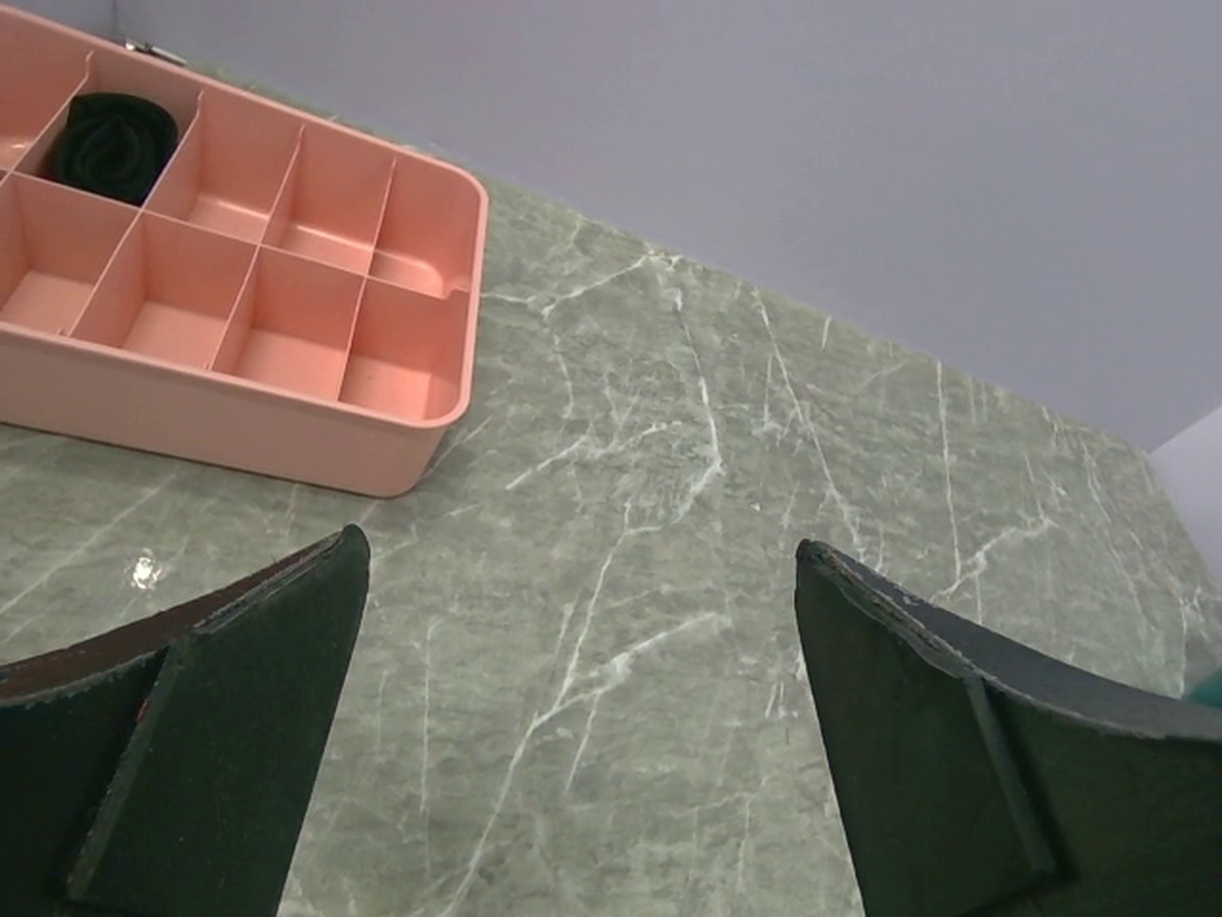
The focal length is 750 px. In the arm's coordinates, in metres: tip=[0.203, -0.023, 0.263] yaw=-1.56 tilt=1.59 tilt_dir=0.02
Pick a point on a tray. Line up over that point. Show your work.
Tray: at (270, 319)
Where the gripper would land: (348, 846)
Error right in the picture ≈ -0.117 m
Error up in the picture ≈ 0.279 m
Picture right, in the arm's axes = (cos(yaw), sin(yaw)) = (cos(-1.56), sin(-1.56)) = (0.011, -1.000)
Picture up, in the arm's axes = (-sin(yaw), cos(yaw)) = (1.000, 0.011)
Move = error right × picture right + error up × picture up = -0.117 × (0.011, -1.000) + 0.279 × (1.000, 0.011) = (0.278, 0.120) m
Goal = tip + move = (0.203, -0.023) + (0.278, 0.120) = (0.481, 0.097) m
Distance to move = √(0.278² + 0.120²) = 0.303 m
Lined up to begin with (within 0.02 m)? 0.303 ≥ 0.02, so no
